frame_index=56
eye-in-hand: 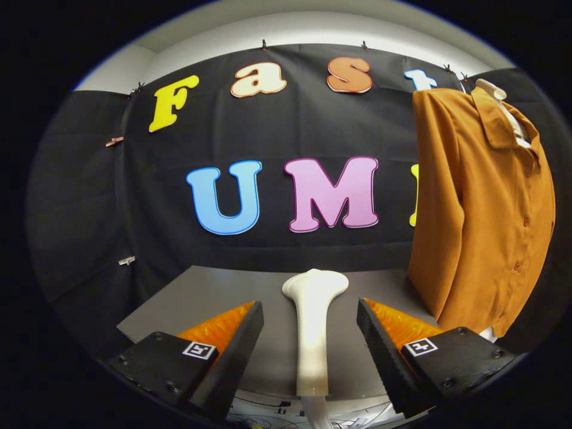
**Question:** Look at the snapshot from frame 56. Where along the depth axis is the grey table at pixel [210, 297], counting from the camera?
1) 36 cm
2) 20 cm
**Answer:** 1

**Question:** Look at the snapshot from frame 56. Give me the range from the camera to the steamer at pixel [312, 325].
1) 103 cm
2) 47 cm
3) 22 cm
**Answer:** 3

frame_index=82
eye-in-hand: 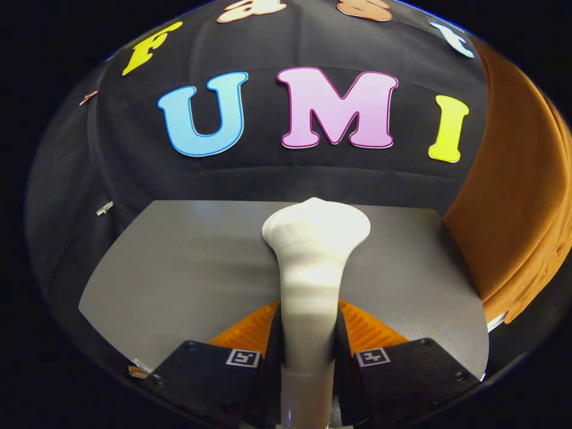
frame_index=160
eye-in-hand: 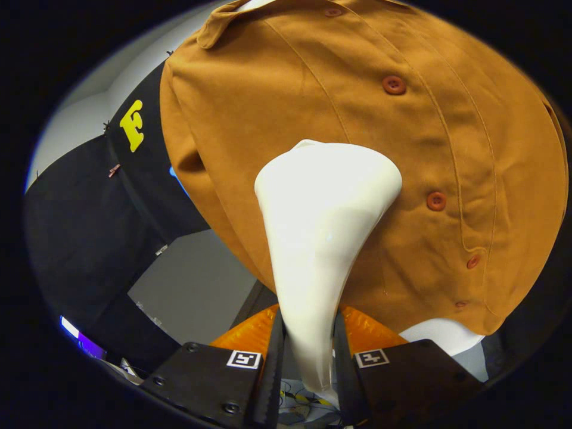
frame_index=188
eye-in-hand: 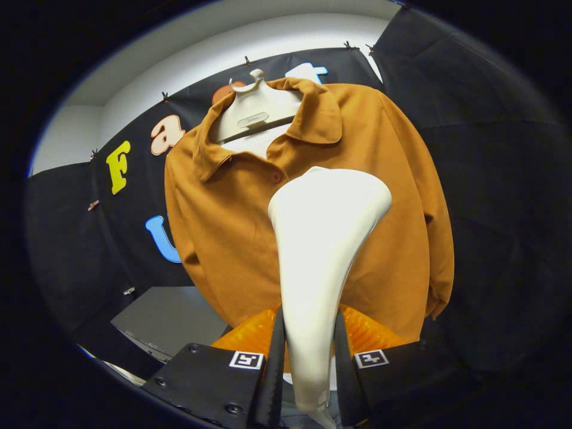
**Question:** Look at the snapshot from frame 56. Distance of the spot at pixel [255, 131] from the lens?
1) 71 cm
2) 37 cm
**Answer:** 1

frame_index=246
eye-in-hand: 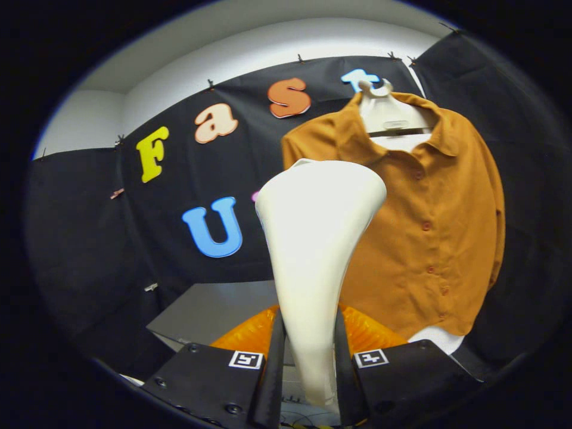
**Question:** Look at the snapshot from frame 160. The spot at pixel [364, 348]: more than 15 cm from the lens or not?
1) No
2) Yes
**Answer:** 1

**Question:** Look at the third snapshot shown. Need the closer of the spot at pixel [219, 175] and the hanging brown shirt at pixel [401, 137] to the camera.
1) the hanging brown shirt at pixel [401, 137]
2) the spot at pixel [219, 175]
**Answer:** 1

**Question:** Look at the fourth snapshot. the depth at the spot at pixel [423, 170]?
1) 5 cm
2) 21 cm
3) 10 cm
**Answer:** 2

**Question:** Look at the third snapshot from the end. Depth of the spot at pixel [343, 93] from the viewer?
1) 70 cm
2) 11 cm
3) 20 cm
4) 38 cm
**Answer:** 2

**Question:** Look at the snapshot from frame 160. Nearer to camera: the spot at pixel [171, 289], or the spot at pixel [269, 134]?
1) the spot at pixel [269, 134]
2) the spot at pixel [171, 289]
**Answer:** 1

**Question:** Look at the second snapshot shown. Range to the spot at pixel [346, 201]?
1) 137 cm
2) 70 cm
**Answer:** 2

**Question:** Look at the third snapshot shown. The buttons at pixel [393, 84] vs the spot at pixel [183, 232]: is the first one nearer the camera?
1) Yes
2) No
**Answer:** 1

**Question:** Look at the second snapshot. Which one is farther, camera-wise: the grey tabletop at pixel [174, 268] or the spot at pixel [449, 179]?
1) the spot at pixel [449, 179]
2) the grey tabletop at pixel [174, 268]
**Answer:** 1

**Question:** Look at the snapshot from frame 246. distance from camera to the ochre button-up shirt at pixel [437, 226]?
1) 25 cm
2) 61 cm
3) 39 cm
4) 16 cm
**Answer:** 1

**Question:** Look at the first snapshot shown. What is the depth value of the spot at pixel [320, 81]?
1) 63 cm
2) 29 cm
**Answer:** 1

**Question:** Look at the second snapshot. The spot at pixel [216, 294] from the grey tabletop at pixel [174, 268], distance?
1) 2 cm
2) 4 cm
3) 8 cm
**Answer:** 3

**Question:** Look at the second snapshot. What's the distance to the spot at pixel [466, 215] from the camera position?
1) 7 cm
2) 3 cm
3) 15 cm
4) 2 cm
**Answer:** 3

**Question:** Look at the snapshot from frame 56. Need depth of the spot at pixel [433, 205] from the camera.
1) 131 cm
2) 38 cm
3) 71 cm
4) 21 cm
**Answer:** 4

